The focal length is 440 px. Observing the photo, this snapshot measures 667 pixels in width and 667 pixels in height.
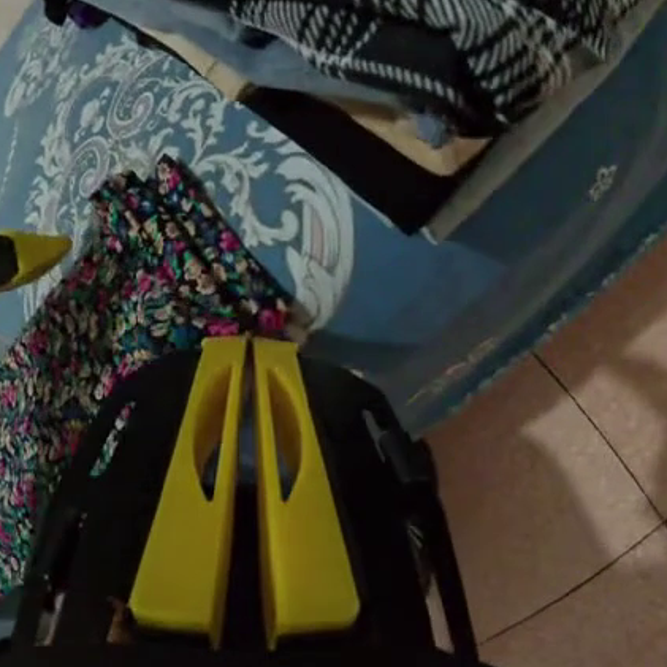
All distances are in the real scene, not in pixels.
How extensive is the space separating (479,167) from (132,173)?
1.359 ft

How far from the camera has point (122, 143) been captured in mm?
567

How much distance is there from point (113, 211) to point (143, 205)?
6.2cm

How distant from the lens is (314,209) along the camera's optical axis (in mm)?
397

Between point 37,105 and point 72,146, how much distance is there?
0.998 feet

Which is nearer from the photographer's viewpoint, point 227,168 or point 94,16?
point 227,168

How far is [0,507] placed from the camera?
0.60 meters

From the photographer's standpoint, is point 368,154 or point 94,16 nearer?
point 368,154

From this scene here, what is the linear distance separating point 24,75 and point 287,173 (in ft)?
3.33

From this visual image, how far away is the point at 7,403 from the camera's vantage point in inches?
24.09

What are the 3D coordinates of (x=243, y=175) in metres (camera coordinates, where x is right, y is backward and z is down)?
(-0.090, -0.441, -0.166)

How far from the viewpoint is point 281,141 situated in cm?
42.4

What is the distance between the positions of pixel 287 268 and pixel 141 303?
0.18 m

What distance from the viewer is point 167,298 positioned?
1.448ft

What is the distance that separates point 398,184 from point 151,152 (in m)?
0.35

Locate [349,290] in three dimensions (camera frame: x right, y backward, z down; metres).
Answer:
(0.014, -0.398, -0.038)

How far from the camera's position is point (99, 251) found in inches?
20.85

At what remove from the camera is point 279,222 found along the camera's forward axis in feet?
1.35

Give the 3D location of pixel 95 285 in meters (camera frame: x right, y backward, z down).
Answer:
(-0.306, -0.522, -0.066)

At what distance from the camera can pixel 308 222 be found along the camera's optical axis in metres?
0.40

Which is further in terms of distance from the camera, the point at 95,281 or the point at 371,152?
the point at 95,281
